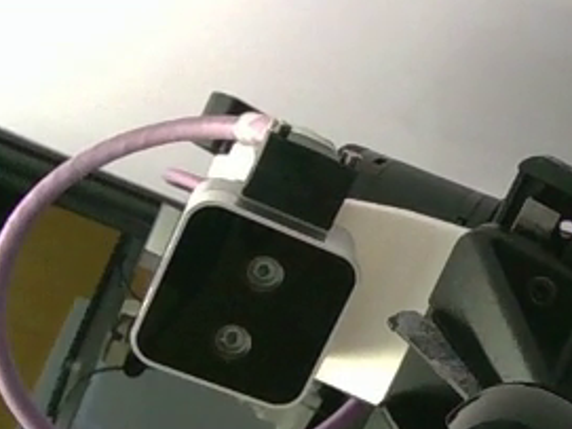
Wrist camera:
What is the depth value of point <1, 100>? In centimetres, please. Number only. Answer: 75.5
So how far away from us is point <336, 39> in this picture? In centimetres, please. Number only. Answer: 69.3
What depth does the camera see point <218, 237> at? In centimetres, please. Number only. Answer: 20.7
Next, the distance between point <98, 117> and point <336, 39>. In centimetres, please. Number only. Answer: 19.8
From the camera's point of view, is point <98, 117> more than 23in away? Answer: Yes.
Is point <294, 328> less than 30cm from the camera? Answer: Yes.
